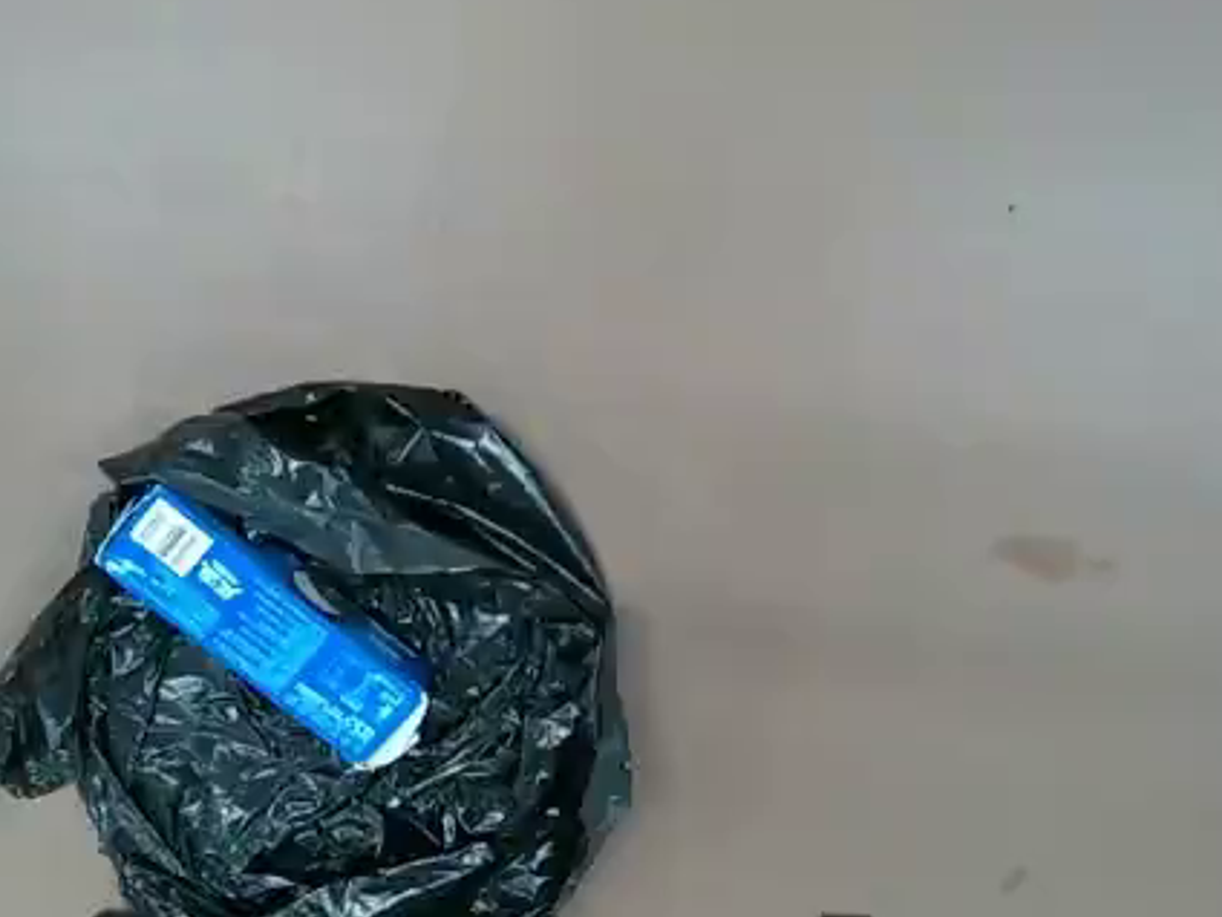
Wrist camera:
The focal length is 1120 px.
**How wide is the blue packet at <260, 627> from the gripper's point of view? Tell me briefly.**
The width across the blue packet at <260, 627> works out to 57 millimeters.

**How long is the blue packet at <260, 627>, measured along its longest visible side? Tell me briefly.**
At its longest, the blue packet at <260, 627> measures roughly 188 millimeters.

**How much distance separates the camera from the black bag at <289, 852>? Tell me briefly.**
The depth of the black bag at <289, 852> is 660 millimeters.

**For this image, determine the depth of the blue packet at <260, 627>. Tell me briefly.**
The camera sees the blue packet at <260, 627> at a depth of 574 millimeters.

